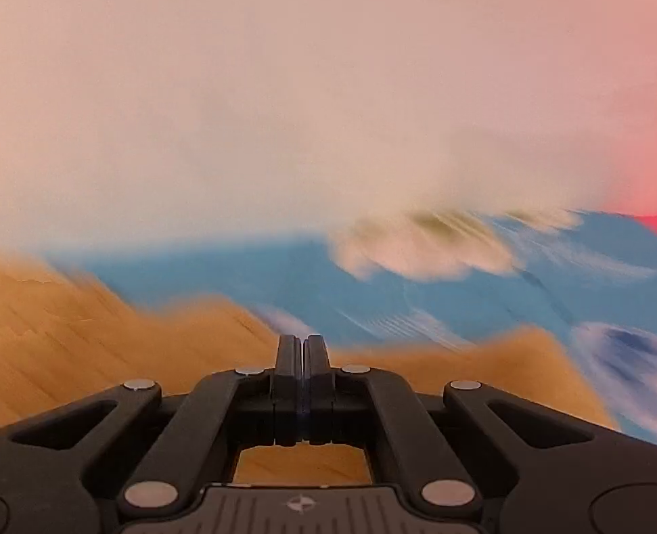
range to the spot at pixel 131,95:
32.9cm
camera depth of the blue cloth seen at 289,273:
37.6cm
farther item, the spot at pixel 398,260 vs the spot at pixel 80,291:
the spot at pixel 398,260
the spot at pixel 439,109 distance from viewpoint:
37.9cm
